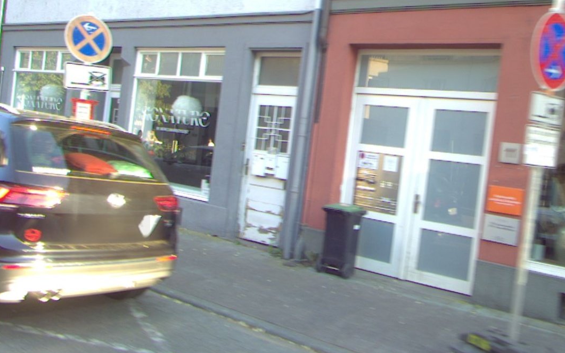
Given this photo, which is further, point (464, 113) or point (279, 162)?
point (279, 162)

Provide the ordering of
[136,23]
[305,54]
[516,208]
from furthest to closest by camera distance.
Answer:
[136,23] > [305,54] > [516,208]

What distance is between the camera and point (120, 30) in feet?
34.8

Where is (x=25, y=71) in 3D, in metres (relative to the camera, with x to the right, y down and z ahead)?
(-5.82, -2.32, 12.87)

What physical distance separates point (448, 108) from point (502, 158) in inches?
42.8

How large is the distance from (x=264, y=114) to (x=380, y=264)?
10.7ft

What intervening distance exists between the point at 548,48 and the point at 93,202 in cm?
365

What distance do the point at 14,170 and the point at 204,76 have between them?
5623mm

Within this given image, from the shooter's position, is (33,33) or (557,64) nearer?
(557,64)

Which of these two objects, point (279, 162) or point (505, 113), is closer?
point (505, 113)

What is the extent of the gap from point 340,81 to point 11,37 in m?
9.33

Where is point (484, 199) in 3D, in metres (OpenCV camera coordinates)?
(2.59, 0.29, 6.47)

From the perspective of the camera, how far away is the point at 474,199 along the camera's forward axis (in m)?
6.53

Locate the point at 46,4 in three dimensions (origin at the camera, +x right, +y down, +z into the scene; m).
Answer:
(-5.14, -3.66, 12.33)

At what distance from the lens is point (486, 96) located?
21.1 feet

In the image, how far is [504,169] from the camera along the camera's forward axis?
19.6ft

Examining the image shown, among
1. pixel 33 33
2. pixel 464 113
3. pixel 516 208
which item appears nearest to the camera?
pixel 516 208

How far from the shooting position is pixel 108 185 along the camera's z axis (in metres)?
4.34

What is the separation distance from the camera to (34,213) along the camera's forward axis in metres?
3.96

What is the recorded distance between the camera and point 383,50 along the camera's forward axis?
7.33m

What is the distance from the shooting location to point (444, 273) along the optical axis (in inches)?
263

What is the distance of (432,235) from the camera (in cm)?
683

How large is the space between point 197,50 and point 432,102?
14.4 feet
